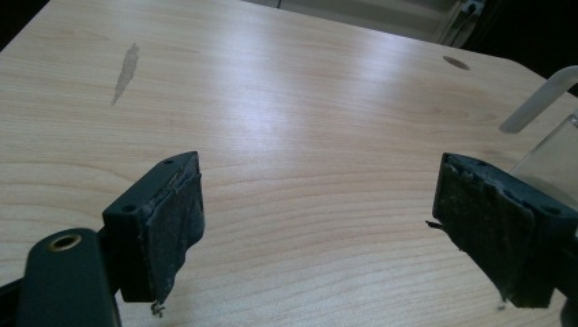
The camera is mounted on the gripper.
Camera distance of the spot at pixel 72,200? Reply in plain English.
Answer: 133 mm from the camera.
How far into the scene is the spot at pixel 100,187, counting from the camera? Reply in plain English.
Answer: The depth is 142 mm.
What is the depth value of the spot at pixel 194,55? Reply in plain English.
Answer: Somewhere near 263 mm.
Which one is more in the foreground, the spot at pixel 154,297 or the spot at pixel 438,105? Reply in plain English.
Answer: That's the spot at pixel 154,297.
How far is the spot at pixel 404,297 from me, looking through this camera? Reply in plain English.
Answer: Somewhere near 141 mm.
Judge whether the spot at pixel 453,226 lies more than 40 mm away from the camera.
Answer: Yes
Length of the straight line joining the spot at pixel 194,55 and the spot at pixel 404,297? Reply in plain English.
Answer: Close to 246 mm.
